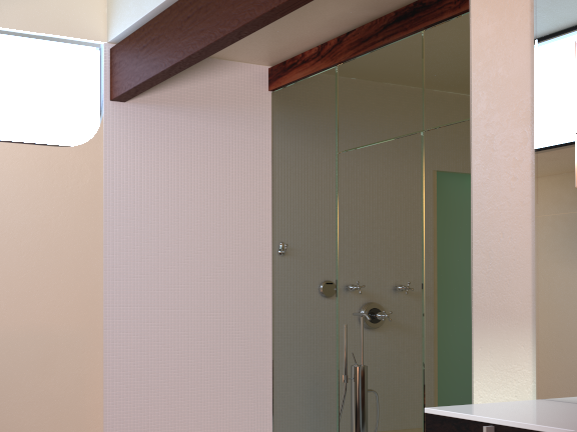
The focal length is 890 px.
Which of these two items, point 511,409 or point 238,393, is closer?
point 511,409

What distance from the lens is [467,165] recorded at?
3989 mm

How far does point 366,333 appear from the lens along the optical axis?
451 cm

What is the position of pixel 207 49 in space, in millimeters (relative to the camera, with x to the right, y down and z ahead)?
(-358, -729, 3973)

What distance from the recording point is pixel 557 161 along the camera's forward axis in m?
2.21

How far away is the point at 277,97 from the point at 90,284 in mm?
1615

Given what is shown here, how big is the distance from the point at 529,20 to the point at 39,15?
3134mm

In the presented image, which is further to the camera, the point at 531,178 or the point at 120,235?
the point at 120,235

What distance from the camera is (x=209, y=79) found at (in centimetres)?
524

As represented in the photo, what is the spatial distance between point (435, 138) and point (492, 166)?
5.89 ft

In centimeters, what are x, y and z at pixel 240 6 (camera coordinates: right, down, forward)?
(-20, -84, 368)

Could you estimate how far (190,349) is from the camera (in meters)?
4.99

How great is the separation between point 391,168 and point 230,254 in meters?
1.21

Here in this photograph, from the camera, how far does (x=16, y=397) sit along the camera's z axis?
444cm

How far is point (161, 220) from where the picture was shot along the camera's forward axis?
497 centimetres

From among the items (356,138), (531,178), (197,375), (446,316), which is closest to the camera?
(531,178)

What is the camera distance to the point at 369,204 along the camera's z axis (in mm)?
4560

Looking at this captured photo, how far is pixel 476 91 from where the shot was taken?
248cm

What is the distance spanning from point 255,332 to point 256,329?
0.8 inches

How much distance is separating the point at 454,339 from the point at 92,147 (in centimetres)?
218

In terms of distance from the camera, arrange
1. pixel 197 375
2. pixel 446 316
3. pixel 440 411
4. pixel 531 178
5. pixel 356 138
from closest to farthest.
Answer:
pixel 440 411 < pixel 531 178 < pixel 446 316 < pixel 356 138 < pixel 197 375

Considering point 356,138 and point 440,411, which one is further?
point 356,138

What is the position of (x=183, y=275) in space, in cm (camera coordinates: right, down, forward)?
(-59, 34, 501)
